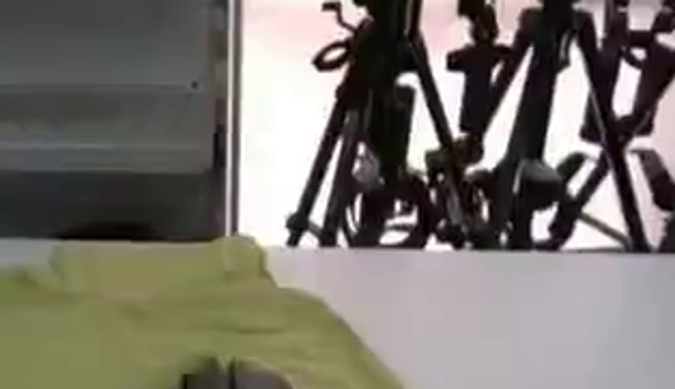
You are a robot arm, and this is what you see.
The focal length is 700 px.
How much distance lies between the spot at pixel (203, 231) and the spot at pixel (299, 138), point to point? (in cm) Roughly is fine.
26

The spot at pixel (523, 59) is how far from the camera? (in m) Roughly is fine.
1.18

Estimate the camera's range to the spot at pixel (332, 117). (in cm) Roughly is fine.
125

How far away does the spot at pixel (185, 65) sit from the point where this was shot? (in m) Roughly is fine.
1.27

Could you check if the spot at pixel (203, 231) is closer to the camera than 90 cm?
Nope.

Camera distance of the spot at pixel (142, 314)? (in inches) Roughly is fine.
16

